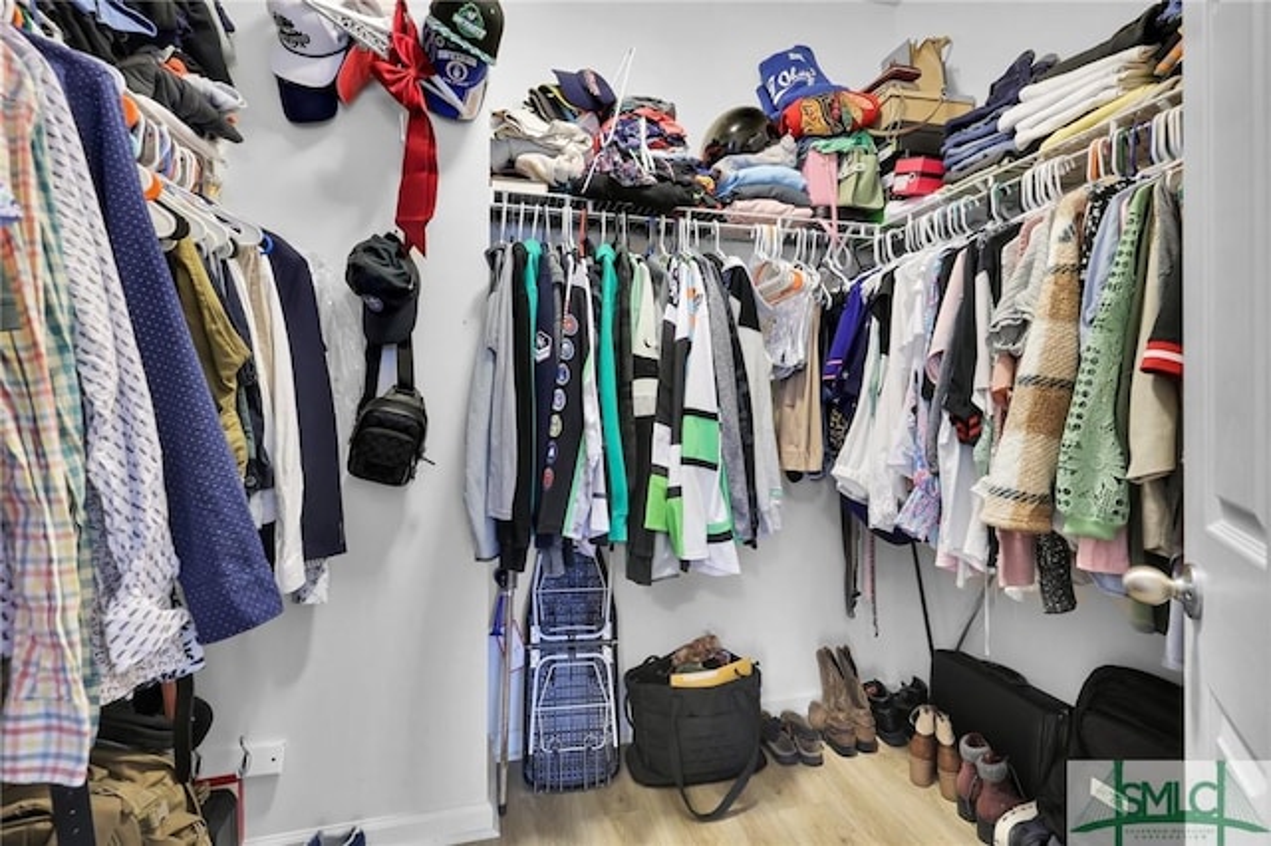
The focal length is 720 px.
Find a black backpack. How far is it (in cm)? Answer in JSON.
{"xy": [388, 423], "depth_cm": 181.0}
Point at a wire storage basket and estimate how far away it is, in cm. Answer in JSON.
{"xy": [570, 676], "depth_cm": 249.3}
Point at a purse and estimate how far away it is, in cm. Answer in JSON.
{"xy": [694, 729], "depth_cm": 229.9}
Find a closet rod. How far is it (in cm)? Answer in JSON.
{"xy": [670, 217], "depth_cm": 246.4}
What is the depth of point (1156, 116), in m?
1.680
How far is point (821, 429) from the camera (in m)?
2.439
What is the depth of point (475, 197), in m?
2.057
